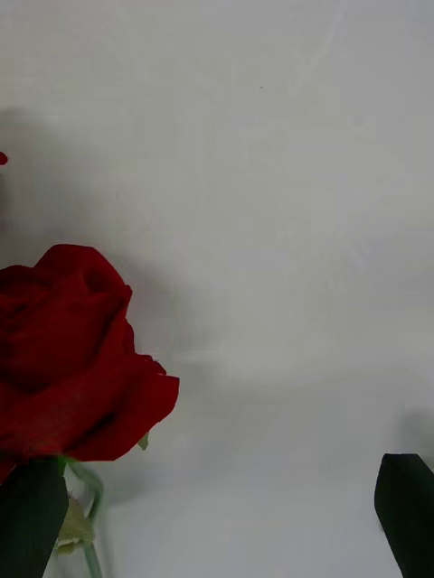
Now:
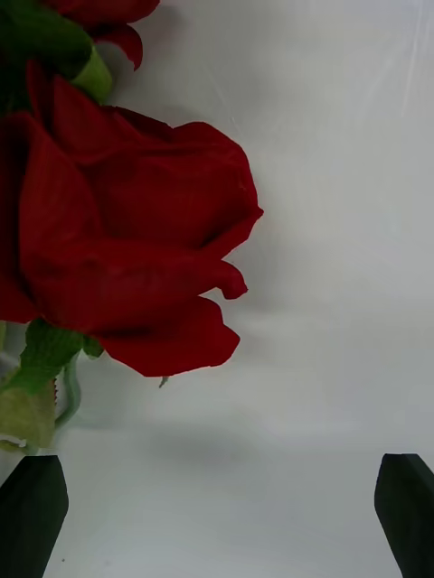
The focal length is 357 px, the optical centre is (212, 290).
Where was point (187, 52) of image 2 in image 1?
[22, 221]
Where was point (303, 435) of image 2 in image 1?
[247, 457]
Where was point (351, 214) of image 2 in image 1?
[204, 287]
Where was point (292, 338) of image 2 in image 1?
[202, 391]
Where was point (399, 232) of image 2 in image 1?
[248, 285]
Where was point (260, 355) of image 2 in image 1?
[184, 412]
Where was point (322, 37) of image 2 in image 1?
[121, 173]
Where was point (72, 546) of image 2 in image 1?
out of view
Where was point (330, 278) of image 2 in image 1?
[211, 338]
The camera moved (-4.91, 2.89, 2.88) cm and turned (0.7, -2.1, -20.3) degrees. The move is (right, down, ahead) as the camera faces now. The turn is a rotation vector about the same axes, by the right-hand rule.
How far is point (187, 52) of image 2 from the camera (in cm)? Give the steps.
Match in image 1: (22, 221)
Lens distortion: small
Without the rotation = (22, 221) rotated by (-0.7, 2.1, 20.3) degrees = (73, 168)
Shift in y = 168 − 52 = 116 px
Pixels from centre = 168 − 290 = -122 px
Depth = (focal length × move down − pixels from centre × move ahead) / shift = (357 × 2.89 − (-122) × 2.88) / 116 = (1031.73 − (-351.36)) / 116 = 1383.09 / 116 = 11.9 cm
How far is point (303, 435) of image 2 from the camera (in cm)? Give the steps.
Match in image 1: (247, 457)
Lens distortion: small
Without the rotation = (247, 457) rotated by (-0.7, 2.1, 20.3) degrees = (199, 467)
Shift in x = 199 − 303 = -104 px
Pixels from centre = 199 − 212 = -13 px
Depth = (focal length × move right − pixels from centre × move ahead) / shift = (357 × (-4.91) − (-13) × 2.88) / (-104) = (-1752.87 − (-37.44)) / (-104) = -1715.43 / (-104) = 16.5 cm
